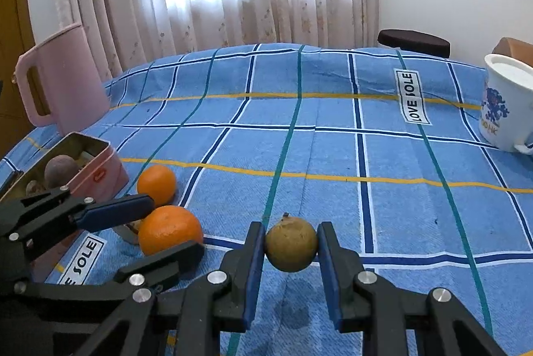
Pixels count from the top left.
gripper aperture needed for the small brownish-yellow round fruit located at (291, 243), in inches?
1.0 inches
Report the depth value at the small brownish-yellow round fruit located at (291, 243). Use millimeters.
107 millimeters
